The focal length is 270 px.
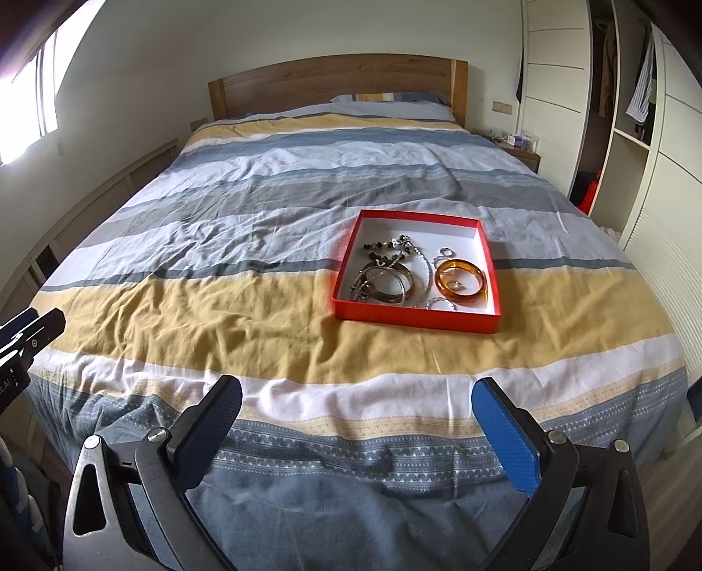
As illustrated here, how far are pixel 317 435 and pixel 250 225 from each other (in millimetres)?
419

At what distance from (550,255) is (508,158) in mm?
640

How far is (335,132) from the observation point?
3.603ft

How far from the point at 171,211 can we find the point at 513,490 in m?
0.892

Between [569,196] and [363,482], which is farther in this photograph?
[569,196]

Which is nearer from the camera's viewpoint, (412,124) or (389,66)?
(412,124)

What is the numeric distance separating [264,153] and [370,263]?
85.7 cm

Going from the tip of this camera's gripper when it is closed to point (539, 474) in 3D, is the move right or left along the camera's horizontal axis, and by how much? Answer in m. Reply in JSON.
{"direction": "right", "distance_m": 0.049}

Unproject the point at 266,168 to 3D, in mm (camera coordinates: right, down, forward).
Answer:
(-293, -418, 762)

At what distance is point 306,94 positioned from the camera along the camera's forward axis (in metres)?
1.445

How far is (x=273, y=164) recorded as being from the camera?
78.8 centimetres

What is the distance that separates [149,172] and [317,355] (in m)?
2.149

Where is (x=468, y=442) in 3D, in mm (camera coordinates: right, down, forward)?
(103, 132, 212)

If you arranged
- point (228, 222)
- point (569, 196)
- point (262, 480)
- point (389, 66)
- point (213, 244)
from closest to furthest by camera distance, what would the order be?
point (262, 480)
point (213, 244)
point (228, 222)
point (569, 196)
point (389, 66)

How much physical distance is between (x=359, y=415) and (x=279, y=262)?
271 millimetres

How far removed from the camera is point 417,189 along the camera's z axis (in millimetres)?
568

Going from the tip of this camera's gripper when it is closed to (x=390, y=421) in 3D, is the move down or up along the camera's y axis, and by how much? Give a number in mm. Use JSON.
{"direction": "down", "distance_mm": 71}

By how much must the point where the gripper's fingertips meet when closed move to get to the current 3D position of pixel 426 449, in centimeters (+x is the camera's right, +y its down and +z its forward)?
(5.7, 9.1, 7.1)

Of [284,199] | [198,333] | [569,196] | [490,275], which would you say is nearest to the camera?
[198,333]

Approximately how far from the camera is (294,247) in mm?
437

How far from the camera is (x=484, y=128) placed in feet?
5.284

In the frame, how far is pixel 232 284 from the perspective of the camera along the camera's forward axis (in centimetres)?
37.6

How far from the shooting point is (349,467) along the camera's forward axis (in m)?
0.197

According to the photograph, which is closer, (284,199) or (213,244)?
(213,244)

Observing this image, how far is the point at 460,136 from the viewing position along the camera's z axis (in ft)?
3.388

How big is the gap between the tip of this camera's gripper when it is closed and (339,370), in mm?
153

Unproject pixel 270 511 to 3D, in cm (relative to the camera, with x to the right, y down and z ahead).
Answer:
(-6.8, 16.6, 15.7)
